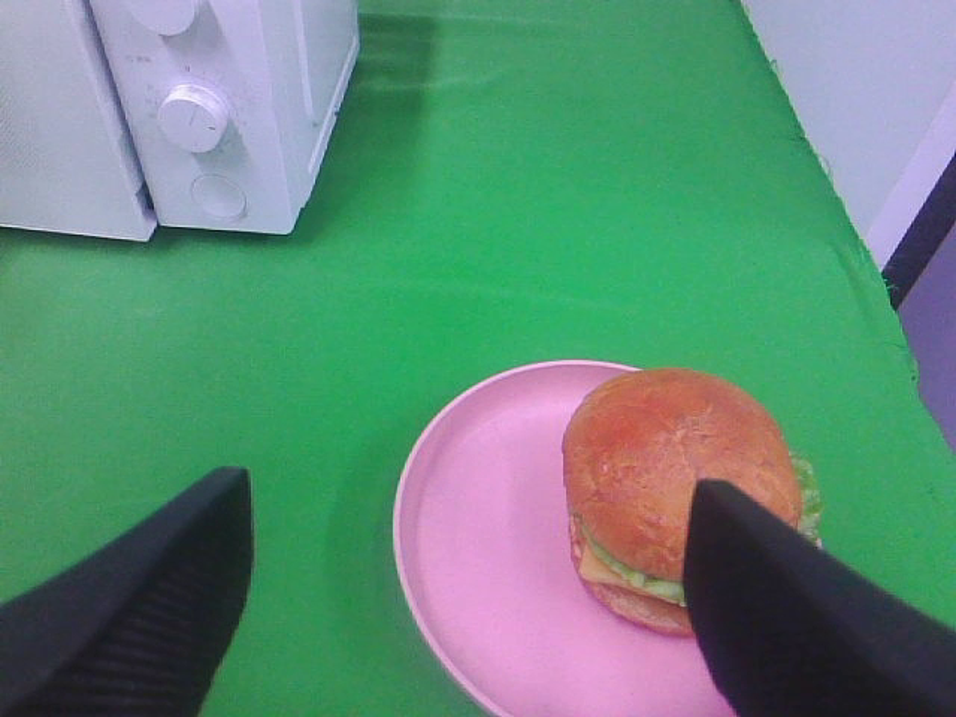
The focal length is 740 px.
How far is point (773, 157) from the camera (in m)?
0.663
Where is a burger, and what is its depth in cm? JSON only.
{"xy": [672, 478], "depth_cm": 30.8}
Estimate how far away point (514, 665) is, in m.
0.337
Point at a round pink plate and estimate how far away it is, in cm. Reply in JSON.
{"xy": [478, 568], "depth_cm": 36.8}
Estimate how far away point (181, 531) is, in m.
0.090
